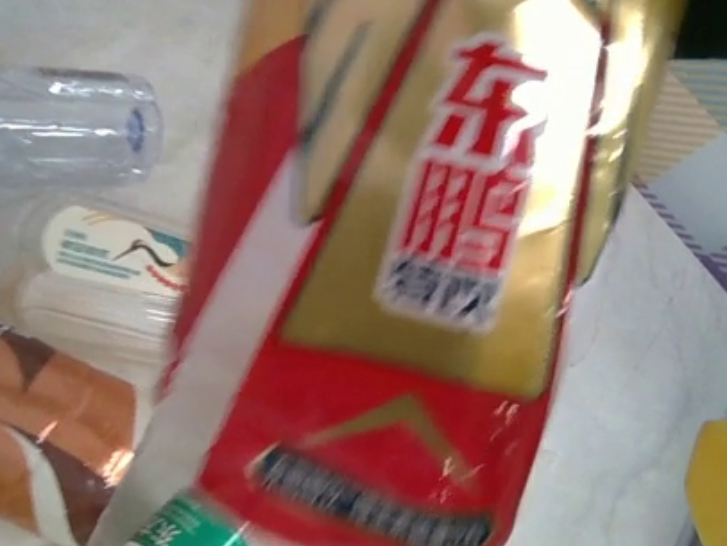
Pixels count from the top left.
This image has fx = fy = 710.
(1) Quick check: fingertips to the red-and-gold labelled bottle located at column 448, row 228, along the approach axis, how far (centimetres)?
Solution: It's 1.5 centimetres.
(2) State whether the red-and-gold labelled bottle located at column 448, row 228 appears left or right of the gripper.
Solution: Right, I think.
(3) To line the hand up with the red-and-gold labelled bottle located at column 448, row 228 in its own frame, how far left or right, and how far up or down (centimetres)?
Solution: It's 1.5 centimetres right and 2.7 centimetres up.
